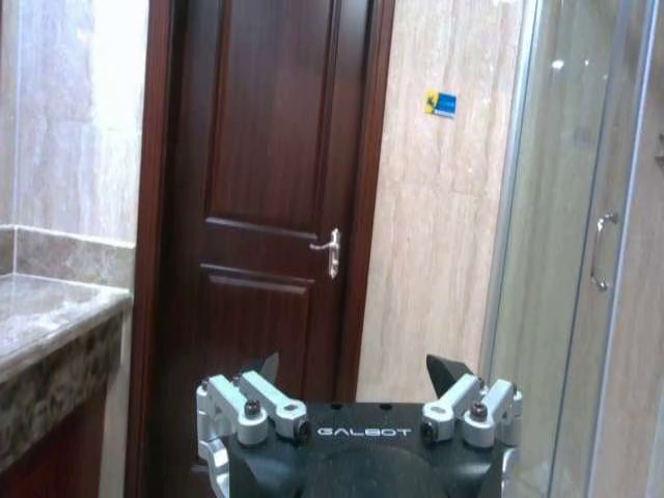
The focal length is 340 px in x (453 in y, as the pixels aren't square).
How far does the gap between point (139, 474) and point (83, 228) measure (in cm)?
68.7

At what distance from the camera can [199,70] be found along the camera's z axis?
1.259 metres

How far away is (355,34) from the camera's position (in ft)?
4.329

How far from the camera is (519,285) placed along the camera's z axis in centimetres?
129.5

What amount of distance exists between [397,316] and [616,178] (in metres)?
0.742

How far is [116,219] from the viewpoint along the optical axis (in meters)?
1.164

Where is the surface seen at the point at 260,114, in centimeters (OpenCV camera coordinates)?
(-29.8, -40.0, 130.2)

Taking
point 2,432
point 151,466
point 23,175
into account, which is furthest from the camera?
point 151,466

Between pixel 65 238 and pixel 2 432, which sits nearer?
pixel 2 432

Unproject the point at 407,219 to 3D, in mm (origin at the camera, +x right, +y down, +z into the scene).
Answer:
(266, -97, 1303)

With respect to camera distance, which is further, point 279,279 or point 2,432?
point 279,279

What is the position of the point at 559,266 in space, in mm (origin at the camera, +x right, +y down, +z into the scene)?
(701, 32, 1067)

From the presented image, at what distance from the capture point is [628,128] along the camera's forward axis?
902 millimetres

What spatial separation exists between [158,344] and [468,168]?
1.289m

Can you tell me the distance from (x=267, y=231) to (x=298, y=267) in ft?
0.527

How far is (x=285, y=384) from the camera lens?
137.5 cm

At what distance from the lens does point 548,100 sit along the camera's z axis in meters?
1.238

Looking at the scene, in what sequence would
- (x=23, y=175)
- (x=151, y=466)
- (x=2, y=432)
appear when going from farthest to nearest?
(x=151, y=466), (x=23, y=175), (x=2, y=432)

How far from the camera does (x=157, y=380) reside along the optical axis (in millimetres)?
1268

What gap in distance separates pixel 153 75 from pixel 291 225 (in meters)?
0.609

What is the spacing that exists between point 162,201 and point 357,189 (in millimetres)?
699

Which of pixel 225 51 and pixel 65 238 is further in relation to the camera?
pixel 225 51

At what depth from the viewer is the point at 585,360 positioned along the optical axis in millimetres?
954
